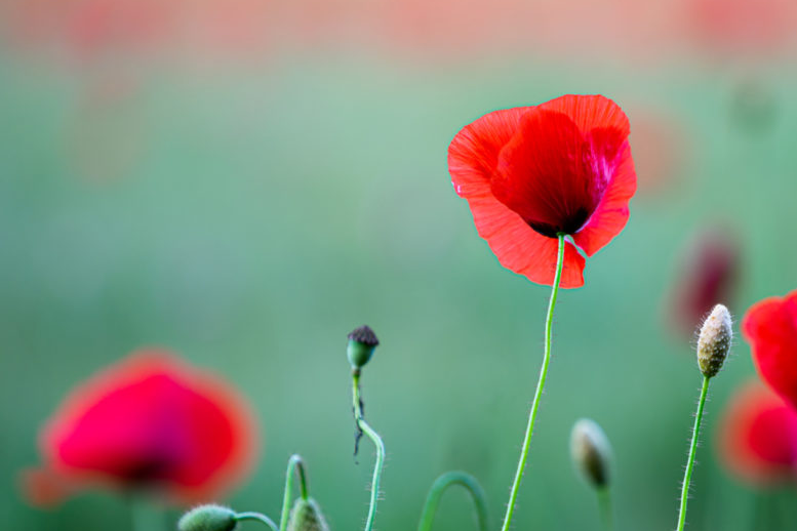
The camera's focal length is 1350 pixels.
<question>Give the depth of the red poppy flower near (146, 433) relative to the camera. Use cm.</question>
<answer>The range from the camera to the red poppy flower near (146, 433) is 44.1 cm.</answer>
